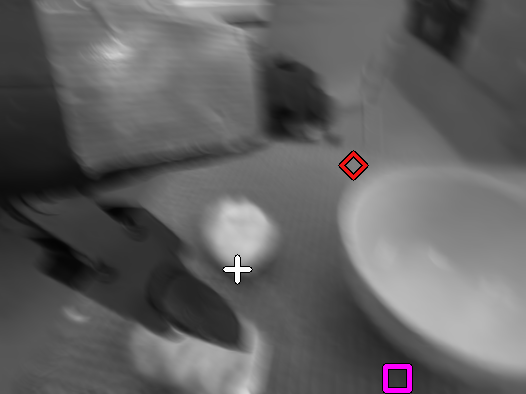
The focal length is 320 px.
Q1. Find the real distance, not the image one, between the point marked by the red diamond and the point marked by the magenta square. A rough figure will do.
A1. 29 cm.

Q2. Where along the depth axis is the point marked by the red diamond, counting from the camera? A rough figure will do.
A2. 48 cm.

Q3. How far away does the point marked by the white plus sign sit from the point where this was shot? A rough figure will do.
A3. 33 cm.

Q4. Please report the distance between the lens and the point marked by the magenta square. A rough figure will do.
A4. 27 cm.

